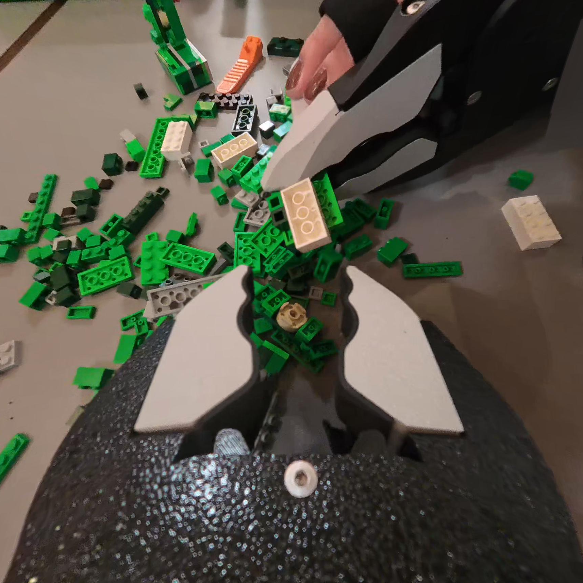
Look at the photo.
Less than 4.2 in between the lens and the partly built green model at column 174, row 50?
no
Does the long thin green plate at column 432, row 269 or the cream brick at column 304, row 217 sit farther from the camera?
the long thin green plate
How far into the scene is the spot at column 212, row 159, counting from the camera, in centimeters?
21.8 cm
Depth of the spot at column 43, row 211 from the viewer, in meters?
0.212 m
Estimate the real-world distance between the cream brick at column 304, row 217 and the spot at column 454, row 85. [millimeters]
87 mm
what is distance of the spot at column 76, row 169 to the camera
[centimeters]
23.0 cm
